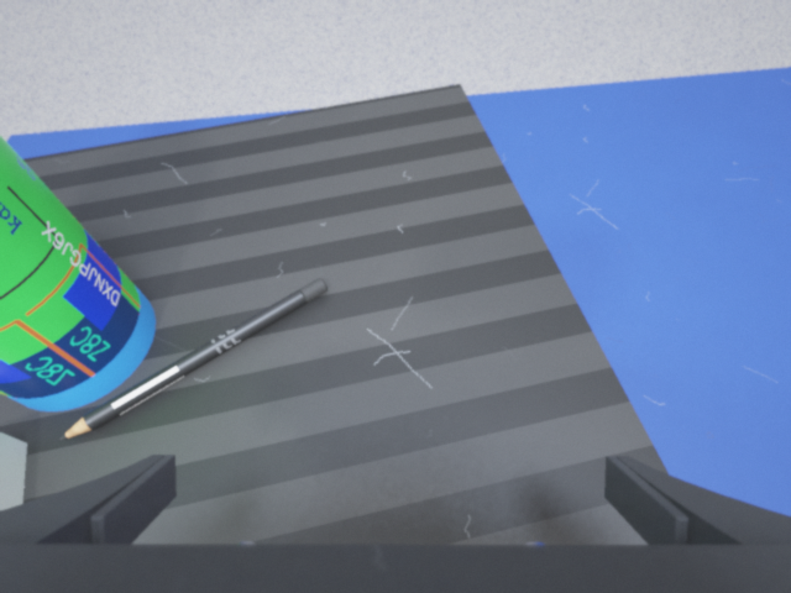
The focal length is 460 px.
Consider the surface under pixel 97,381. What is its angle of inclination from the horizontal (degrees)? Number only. 90
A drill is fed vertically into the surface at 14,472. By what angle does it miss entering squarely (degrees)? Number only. 90
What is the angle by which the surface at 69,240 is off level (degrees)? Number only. 90
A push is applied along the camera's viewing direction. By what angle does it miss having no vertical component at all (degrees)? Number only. 55
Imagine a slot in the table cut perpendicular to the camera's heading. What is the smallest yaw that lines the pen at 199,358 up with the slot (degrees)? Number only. 36
